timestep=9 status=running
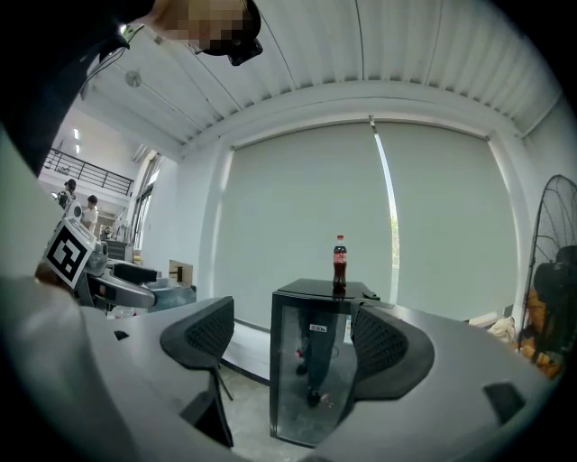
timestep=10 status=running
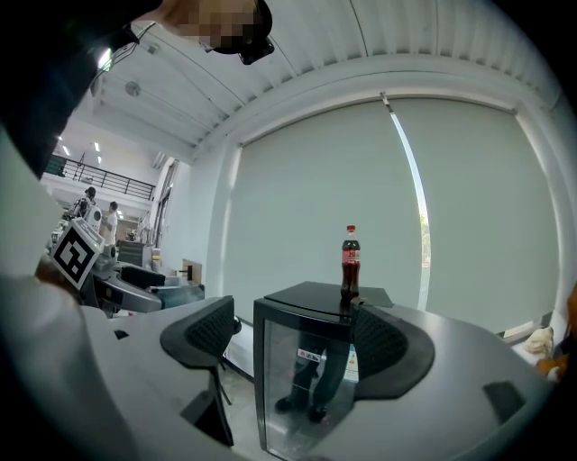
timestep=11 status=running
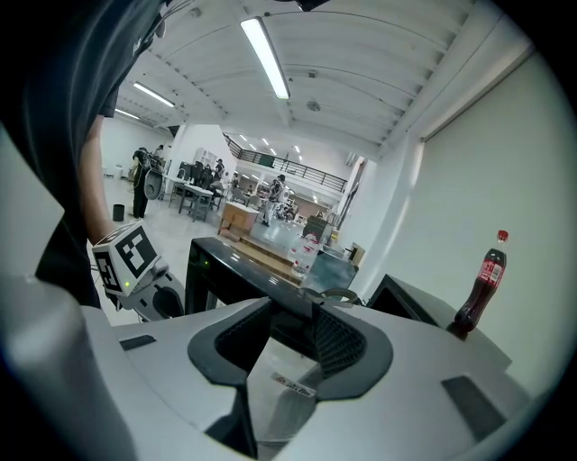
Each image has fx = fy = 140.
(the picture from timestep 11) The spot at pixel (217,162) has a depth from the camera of three hundred sixty-five centimetres.
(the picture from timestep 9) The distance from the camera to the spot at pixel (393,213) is eighty-eight centimetres.
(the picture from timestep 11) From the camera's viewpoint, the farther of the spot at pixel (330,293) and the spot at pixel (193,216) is the spot at pixel (193,216).
